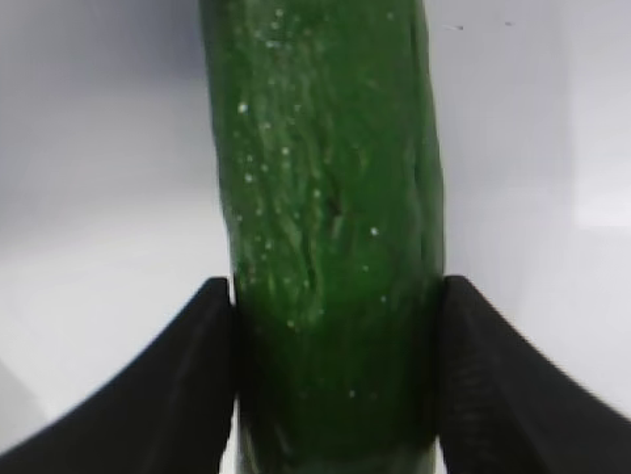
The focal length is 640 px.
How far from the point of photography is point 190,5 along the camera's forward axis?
0.16m

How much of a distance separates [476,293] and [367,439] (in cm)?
3.1

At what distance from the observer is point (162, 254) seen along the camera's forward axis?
16.2 centimetres

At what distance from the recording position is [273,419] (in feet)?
0.38

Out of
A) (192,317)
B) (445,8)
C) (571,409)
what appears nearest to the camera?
(571,409)

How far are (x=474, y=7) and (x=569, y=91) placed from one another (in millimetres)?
32

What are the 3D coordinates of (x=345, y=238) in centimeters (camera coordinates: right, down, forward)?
(0.5, 0.0, 10.4)

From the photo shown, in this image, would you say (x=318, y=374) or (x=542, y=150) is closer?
(x=318, y=374)

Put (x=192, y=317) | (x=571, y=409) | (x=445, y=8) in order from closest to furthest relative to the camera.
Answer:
(x=571, y=409)
(x=192, y=317)
(x=445, y=8)

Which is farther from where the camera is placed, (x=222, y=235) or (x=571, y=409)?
(x=222, y=235)

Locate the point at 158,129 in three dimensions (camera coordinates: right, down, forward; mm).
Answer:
(-39, -27, 161)

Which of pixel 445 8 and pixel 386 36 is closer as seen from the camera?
pixel 386 36

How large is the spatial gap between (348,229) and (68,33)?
0.10 meters

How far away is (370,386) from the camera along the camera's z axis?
0.11m

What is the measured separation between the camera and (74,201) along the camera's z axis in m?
0.16

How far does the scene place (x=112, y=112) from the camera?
6.36 inches

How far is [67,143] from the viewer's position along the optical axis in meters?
0.16

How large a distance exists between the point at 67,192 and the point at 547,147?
12.0 centimetres

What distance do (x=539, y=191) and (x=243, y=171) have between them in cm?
8.4

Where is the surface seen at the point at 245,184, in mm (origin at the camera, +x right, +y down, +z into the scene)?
(-12, -9, 111)

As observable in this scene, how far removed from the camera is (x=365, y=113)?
4.08 inches

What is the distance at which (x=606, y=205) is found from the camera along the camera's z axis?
6.27 inches
